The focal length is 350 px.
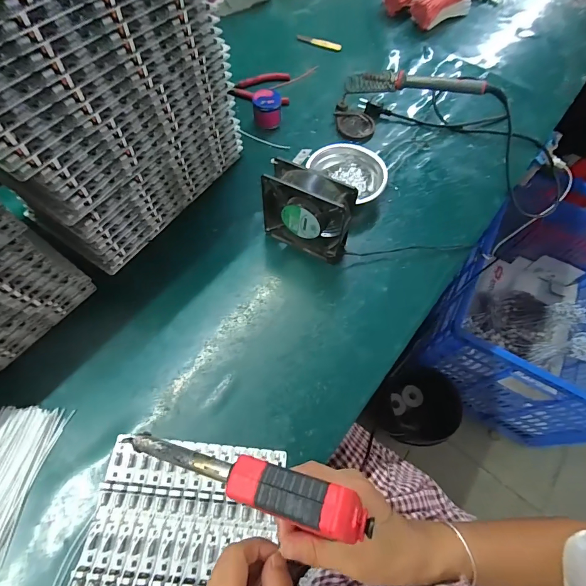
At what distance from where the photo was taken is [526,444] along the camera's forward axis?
1.039 metres

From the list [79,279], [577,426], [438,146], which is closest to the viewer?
[79,279]

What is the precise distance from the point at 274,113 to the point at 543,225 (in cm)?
105.5

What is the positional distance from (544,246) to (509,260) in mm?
115

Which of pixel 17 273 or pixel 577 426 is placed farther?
pixel 577 426

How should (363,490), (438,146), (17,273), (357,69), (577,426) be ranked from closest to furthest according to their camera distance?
(363,490), (17,273), (438,146), (357,69), (577,426)

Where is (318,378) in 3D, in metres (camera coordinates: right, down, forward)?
(0.031, 0.107, 0.442)

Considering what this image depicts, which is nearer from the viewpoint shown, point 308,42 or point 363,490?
point 363,490

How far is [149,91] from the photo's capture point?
40.7 centimetres

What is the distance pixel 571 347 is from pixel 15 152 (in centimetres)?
130.9

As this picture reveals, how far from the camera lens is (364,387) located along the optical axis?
436 millimetres

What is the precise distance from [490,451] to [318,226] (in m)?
1.011

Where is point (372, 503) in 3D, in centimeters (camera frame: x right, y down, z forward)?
(6.1, 16.1, 26.9)

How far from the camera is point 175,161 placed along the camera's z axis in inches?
19.94

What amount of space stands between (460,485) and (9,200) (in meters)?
1.253

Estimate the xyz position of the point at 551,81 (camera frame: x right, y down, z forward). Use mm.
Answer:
(558, -458, 780)

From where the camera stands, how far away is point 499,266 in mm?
1318

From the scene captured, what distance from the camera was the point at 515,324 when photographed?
1.235 meters

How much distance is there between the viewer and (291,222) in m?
0.496

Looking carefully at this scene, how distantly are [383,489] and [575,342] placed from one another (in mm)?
895

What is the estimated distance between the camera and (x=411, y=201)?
596mm

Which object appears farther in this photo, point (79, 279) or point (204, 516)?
point (79, 279)

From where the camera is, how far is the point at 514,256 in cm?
129.8
